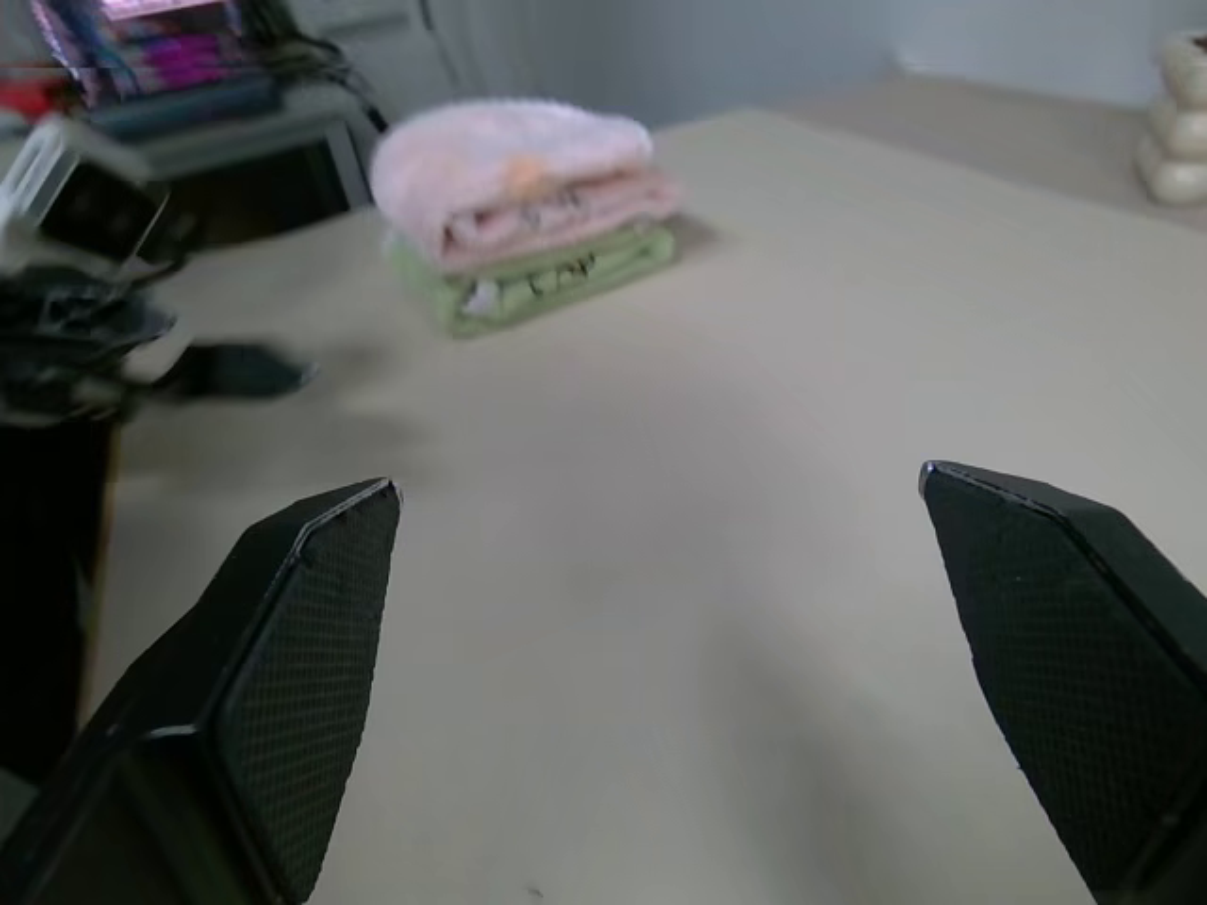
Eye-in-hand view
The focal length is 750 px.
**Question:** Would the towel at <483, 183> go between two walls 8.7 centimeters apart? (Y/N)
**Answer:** N

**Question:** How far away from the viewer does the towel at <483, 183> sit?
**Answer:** around 39.8 centimeters

